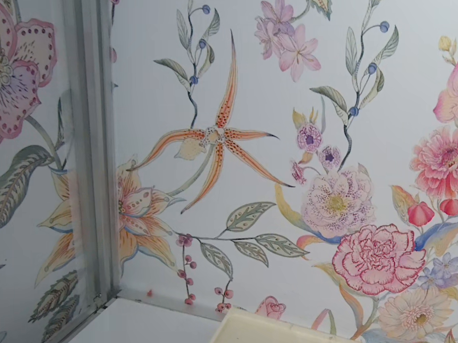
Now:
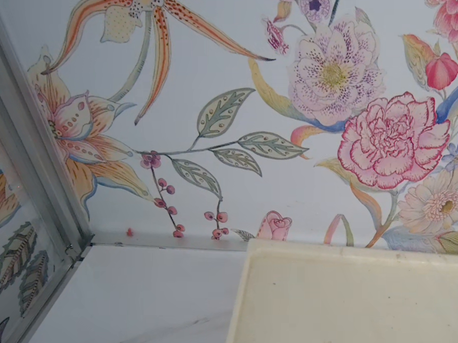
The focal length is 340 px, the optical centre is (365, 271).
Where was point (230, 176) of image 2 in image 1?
[243, 262]
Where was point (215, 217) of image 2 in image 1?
[223, 293]
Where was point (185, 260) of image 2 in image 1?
[188, 323]
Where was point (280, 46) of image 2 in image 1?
[300, 179]
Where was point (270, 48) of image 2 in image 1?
[293, 179]
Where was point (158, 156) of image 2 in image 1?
[191, 238]
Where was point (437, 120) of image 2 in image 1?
[415, 248]
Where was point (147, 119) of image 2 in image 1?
[190, 211]
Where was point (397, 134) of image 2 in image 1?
[382, 253]
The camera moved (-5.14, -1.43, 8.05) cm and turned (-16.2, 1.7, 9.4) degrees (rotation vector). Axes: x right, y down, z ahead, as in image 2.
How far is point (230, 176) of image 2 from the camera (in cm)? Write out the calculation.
In image 1: (243, 262)
Lens distortion: small, but non-square pixels can throw off triangulation
Depth by eye ≈ 47.9 cm
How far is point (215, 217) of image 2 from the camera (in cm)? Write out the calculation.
In image 1: (223, 293)
Lens distortion: small
With the camera's turn undone = (223, 293) rotated by (16.2, -1.7, -9.4) degrees = (207, 220)
Parallax in x = 207 - 215 = -8 px, too small to triangulate
Depth by eye ≈ 51.5 cm
